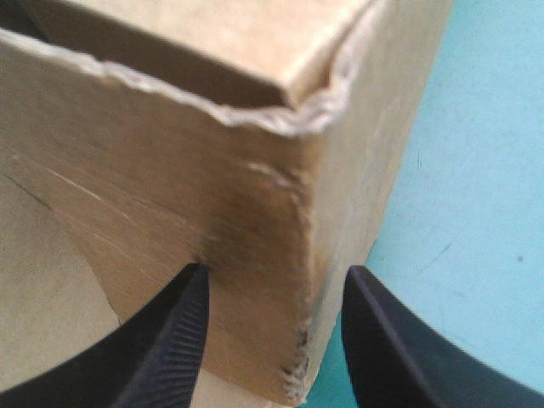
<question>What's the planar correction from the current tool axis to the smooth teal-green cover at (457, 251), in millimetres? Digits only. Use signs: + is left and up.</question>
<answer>[-103, -46]</answer>
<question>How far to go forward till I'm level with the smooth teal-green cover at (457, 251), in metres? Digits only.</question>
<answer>0.106</answer>
